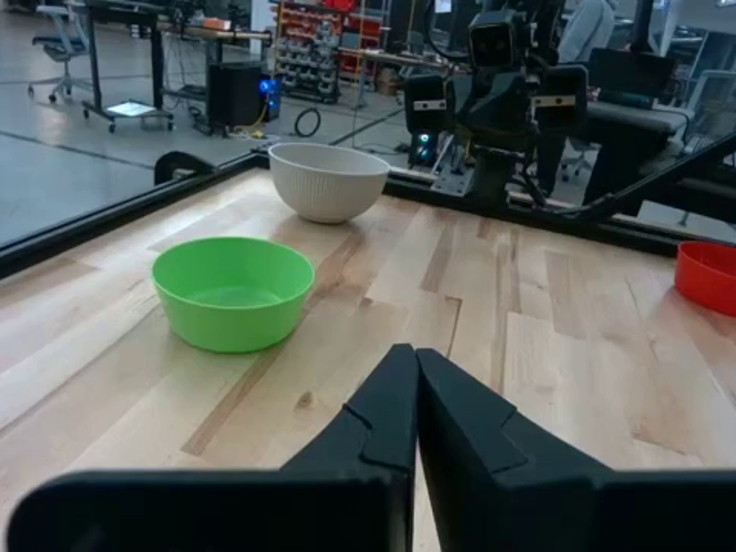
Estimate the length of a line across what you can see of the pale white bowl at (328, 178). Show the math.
Actual size ~ 12.6 cm
Edges: (272, 175), (380, 193)
Size in pixels = sqrt((380 - 272)**2 + (193 - 175)**2) = 109 px
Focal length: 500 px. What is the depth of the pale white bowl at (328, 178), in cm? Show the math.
Depth = focal length * actual size / size in pixels = 500 * 12.6 / 109 = 57.8 cm
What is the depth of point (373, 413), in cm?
7.4
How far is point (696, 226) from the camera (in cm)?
99.1
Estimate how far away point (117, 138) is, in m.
3.366
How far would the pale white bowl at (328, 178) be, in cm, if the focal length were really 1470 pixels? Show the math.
Depth = focal length * actual size / size in pixels = 1470 * 12.6 / 109 = 169.9 cm
